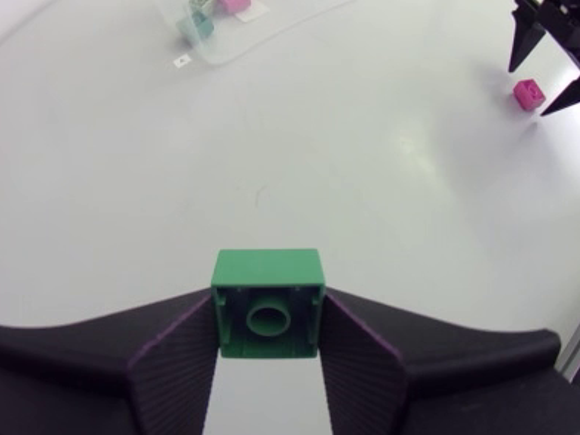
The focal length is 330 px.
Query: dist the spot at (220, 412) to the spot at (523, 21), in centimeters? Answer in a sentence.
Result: It's about 49.3 cm.
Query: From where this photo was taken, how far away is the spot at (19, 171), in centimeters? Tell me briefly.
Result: 29.3 cm from the camera.
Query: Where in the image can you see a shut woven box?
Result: I'd need a view that shows the shut woven box, and this one doesn't.
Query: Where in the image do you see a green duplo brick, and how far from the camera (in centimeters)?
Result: (269, 307), 9.9 cm
